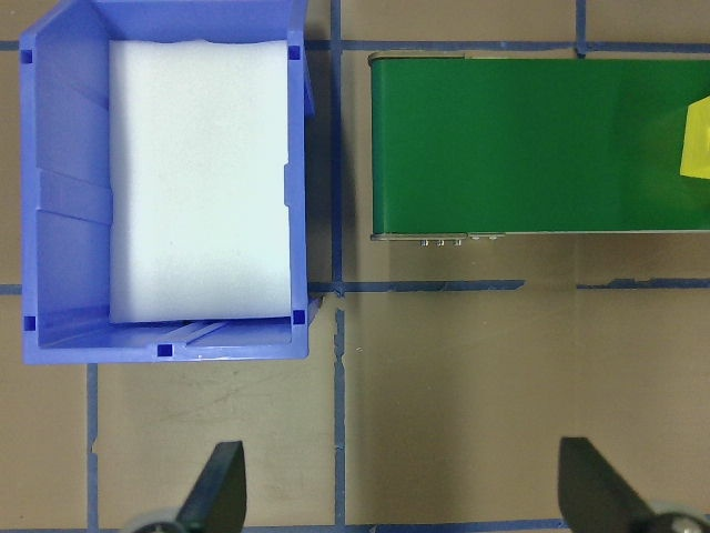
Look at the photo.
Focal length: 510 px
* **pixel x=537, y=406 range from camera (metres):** 0.503
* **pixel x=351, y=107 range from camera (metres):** 0.504
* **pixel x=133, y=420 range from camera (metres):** 0.498
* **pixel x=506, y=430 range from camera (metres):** 0.503
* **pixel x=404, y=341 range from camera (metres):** 0.502
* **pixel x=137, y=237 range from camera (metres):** 0.463
